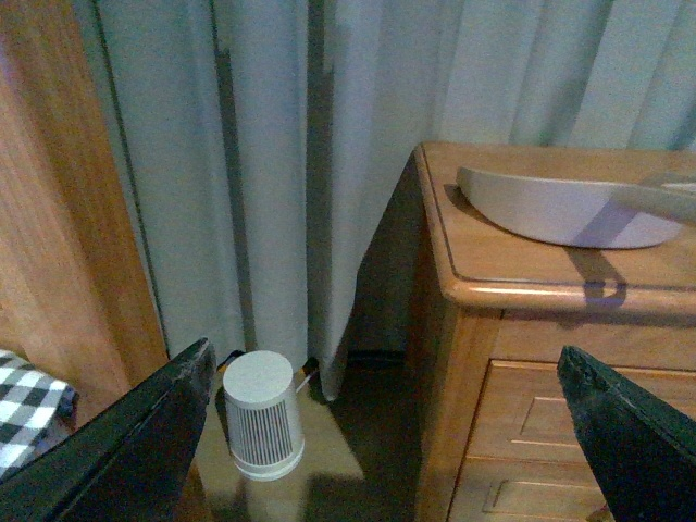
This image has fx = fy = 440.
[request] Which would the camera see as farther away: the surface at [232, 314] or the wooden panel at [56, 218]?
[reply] the surface at [232, 314]
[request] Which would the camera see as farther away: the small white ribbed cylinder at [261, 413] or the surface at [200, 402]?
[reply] the small white ribbed cylinder at [261, 413]
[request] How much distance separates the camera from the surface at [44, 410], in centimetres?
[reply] 26 cm
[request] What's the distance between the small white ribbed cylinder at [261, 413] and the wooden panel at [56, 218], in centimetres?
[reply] 57 cm
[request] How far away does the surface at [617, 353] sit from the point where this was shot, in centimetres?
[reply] 39 cm
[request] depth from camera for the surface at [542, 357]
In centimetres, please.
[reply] 41 cm
